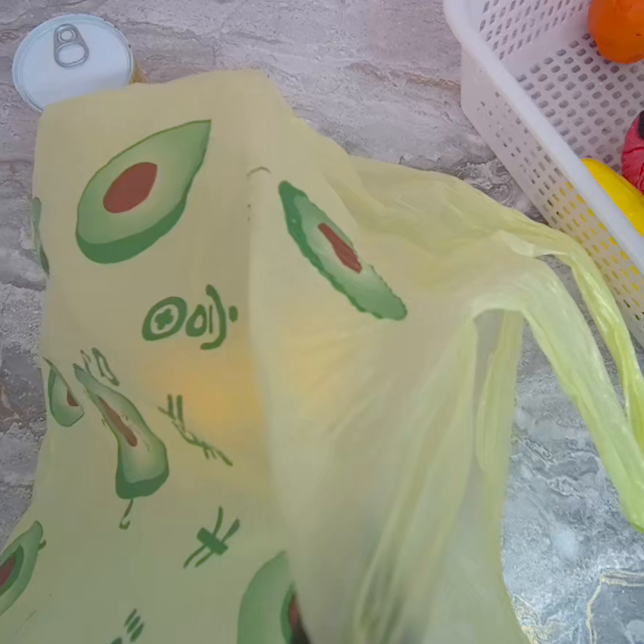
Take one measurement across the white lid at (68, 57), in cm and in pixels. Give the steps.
True size ~ 7.5 cm
Edges: (12, 75), (126, 40)
Size in pixels = sqrt((126 - 12)**2 + (75 - 40)**2) = 119 px
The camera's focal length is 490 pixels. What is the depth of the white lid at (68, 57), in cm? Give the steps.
Distance = focal length * true size / size in pixels = 490 * 7.5 / 119 = 30.9 cm
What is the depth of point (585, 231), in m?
0.327
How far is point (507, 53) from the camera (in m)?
0.410
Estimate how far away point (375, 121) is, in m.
0.401
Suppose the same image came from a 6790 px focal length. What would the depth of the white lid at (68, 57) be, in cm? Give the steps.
Distance = focal length * true size / size in pixels = 6790 * 7.5 / 119 = 427.9 cm
